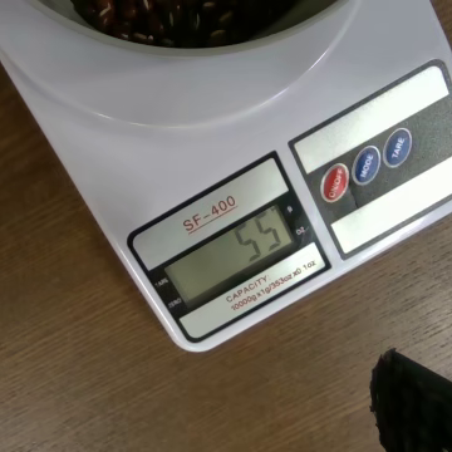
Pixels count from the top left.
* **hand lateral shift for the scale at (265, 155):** 3.0cm right
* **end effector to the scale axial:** 8.4cm
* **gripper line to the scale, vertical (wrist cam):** 2.7cm up
